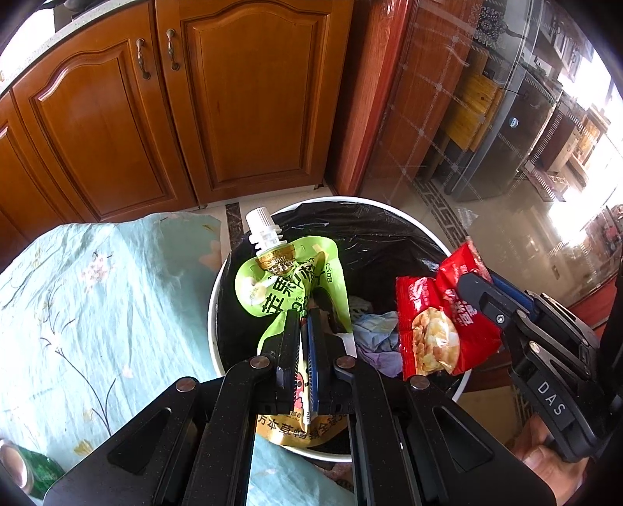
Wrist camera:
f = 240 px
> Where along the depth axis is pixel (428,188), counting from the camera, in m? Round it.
Estimated at 0.43 m.
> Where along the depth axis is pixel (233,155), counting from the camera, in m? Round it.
Estimated at 0.66 m.
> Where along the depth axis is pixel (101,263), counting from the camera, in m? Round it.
Estimated at 0.19 m.
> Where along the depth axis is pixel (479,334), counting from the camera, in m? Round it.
Estimated at 0.11 m.
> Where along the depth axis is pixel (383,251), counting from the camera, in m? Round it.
Estimated at 0.21 m.
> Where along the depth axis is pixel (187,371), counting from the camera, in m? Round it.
Estimated at 0.15 m.
